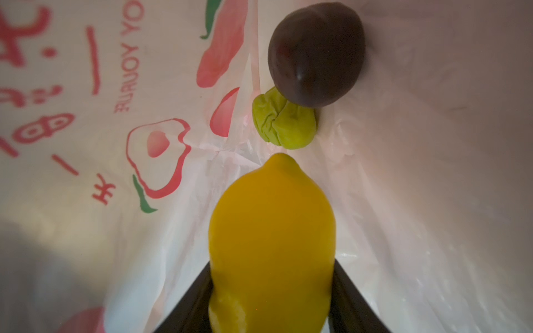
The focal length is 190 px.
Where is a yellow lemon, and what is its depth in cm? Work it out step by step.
Location: (273, 220)
Opposite edges: (209, 243), (335, 243)
Apparent size = 335 - 209 = 126 px
Physical size ≈ 5.1 cm
Depth = focal length × physical size / apparent size = 190 × 5.1 / 126 = 7.7 cm
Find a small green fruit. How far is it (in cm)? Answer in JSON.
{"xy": [284, 121], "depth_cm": 17.3}
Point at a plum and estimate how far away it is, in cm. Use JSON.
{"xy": [317, 40], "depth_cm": 10.4}
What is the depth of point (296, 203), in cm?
7.6
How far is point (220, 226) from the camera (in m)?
0.075
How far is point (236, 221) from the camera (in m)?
0.074
